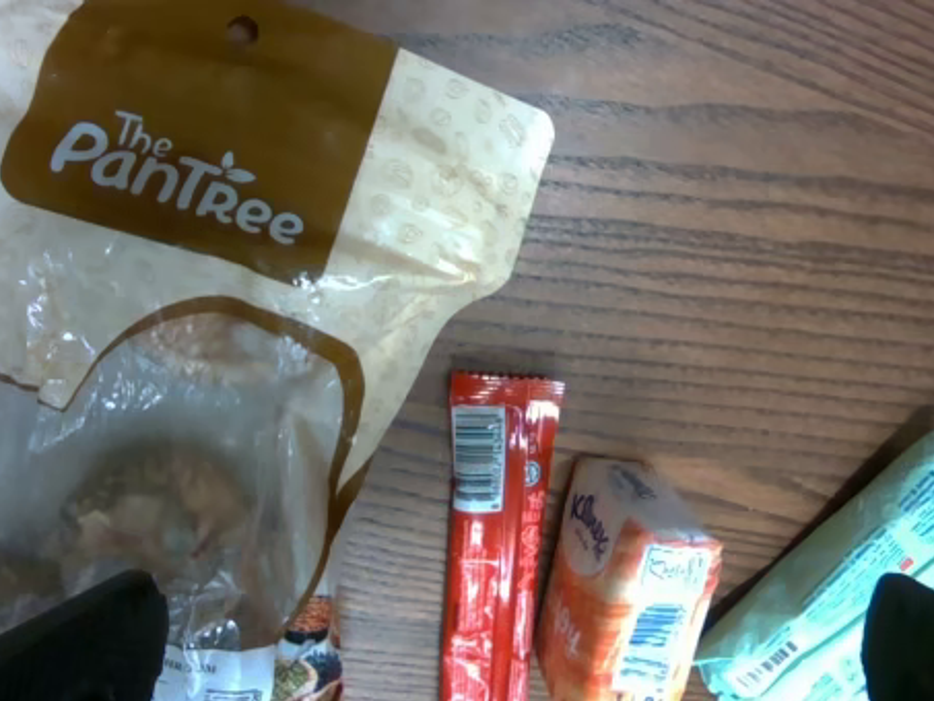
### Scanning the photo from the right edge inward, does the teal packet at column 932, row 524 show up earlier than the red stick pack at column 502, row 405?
yes

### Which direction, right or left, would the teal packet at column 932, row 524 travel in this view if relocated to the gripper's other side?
left

